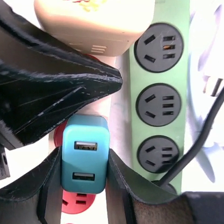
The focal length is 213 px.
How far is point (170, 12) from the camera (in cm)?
15.8
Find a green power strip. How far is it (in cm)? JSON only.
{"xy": [160, 102], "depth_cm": 17.7}
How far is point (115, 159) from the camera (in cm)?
11.7
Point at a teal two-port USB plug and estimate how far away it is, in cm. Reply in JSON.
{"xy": [83, 157], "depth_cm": 12.0}
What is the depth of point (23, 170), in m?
0.250
